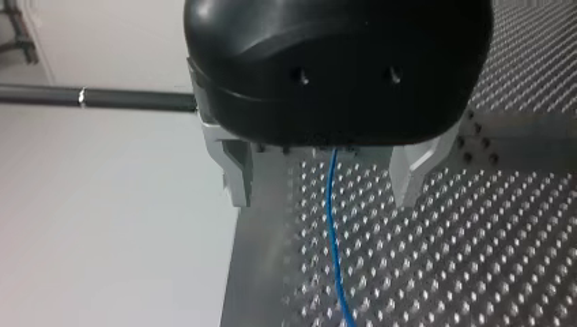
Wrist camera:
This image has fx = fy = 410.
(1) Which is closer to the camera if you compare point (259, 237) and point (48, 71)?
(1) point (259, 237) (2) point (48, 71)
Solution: (1) point (259, 237)
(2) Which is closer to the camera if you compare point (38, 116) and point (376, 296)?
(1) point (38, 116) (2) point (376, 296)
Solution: (2) point (376, 296)
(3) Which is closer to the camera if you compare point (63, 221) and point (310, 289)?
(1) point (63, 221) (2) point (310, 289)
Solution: (2) point (310, 289)
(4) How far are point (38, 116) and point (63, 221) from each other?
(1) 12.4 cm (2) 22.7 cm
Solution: (2) 22.7 cm
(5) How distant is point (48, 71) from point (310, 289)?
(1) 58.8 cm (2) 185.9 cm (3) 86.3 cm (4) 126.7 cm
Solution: (2) 185.9 cm
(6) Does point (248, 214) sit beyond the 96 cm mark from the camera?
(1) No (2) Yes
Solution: (1) No
